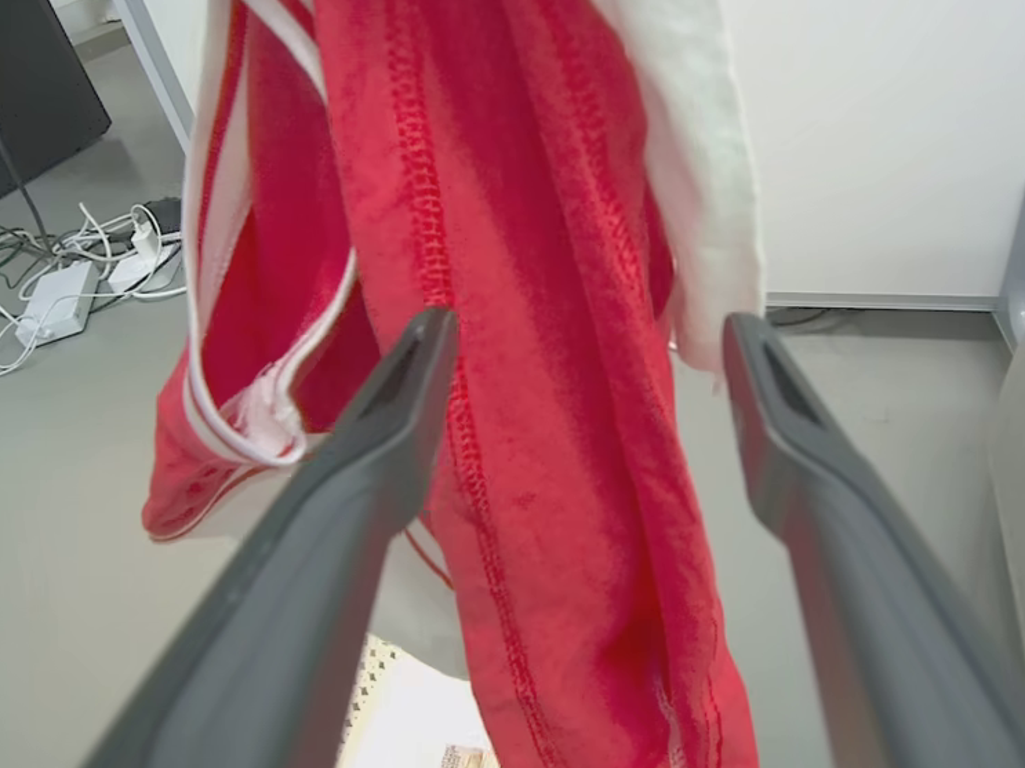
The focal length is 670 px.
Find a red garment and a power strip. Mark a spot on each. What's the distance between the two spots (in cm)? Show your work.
Red garment: at (473, 157), depth ≈ 12.1 cm
Power strip: at (57, 309), depth ≈ 109.6 cm
Gap across the image ≈ 87.4 cm
Depth gap = 109.6 - 12.1 = 97.5 cm
Distance = √(gap across the image² + depth gap²) = √(87.4² + 97.5²) = 130.9 cm
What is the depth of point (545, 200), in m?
0.127
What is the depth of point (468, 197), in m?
0.122
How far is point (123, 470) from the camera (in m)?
0.800
